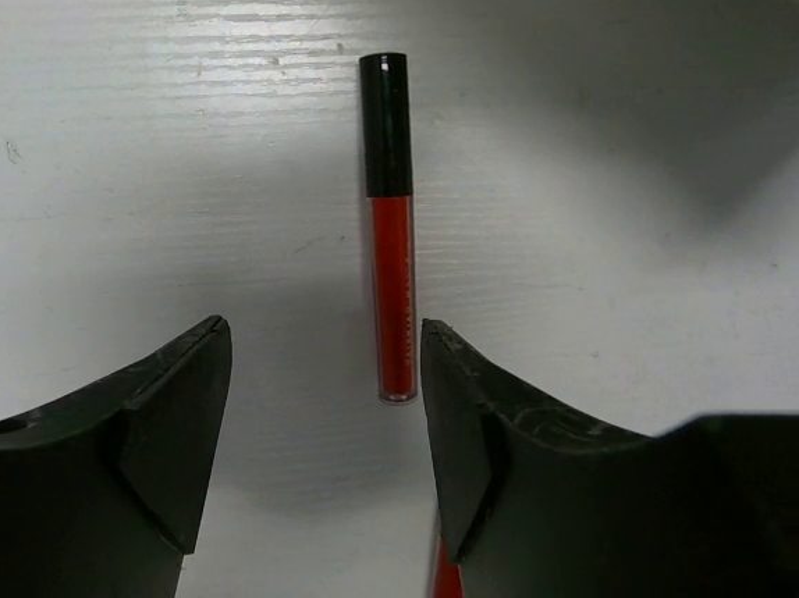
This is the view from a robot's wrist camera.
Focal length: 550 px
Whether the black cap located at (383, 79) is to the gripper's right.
Yep.
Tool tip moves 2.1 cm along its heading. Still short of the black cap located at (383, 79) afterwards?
Yep.
